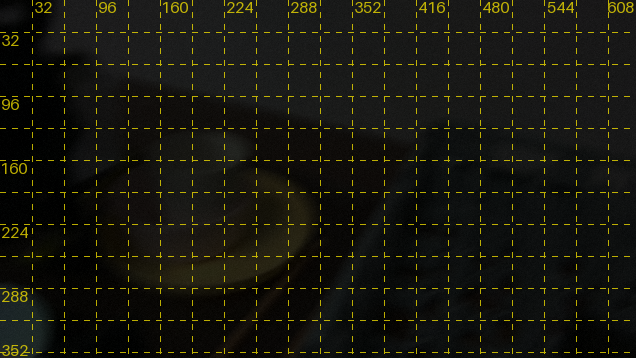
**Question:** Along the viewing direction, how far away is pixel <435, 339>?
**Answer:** Roughly 0.229 m

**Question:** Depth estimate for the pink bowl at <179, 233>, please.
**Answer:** Roughly 0.324 m

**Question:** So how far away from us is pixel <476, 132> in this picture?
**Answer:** Roughly 0.432 m

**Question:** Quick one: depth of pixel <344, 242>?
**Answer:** Roughly 0.399 m

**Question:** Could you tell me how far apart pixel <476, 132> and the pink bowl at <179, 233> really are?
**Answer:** Roughly 0.302 m

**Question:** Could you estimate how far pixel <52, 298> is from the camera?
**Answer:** Roughly 0.316 m

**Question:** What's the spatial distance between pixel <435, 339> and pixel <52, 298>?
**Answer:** Roughly 0.272 m

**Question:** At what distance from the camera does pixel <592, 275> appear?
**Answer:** Roughly 0.336 m

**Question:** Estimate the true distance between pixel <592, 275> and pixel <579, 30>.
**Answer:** Roughly 0.304 m

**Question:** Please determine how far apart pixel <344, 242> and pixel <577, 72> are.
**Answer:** Roughly 0.362 m

